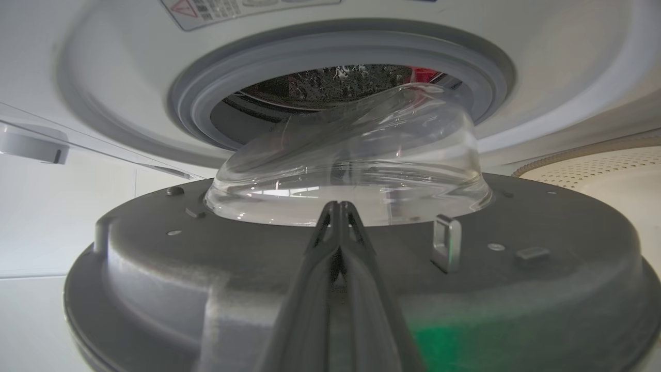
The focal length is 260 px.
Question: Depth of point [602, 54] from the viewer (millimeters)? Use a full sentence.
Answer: The distance from the camera to point [602, 54] is 120 millimeters.

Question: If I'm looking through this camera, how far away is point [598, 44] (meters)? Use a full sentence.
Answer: The distance from the camera to point [598, 44] is 0.114 meters.

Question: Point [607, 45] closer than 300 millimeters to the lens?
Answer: yep

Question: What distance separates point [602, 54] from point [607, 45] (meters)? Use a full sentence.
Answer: The 3D distance between point [602, 54] and point [607, 45] comes to 0.008 meters.

